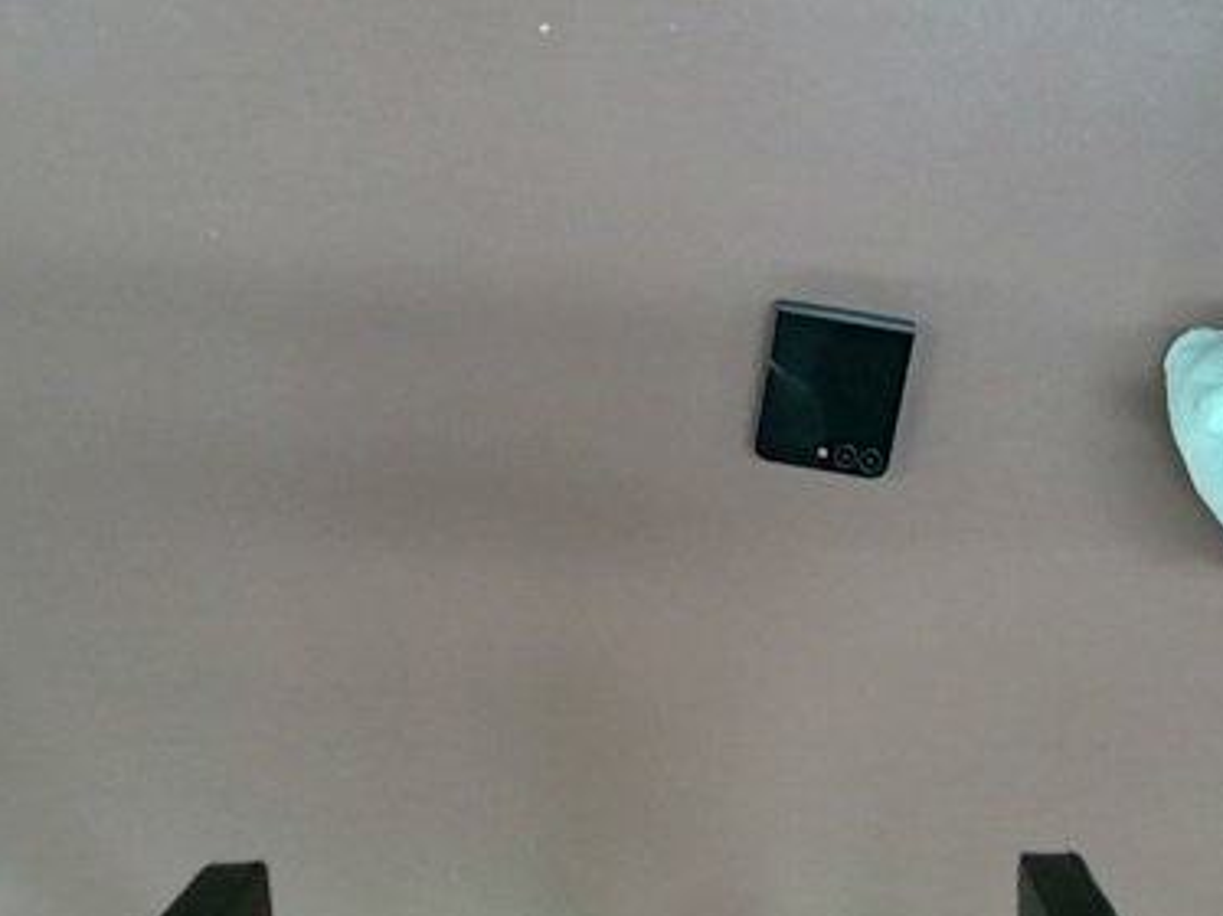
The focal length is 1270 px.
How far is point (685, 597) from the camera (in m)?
0.692
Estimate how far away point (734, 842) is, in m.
0.727
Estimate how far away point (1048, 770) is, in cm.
70.2
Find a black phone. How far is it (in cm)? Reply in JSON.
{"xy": [835, 364], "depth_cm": 64.4}
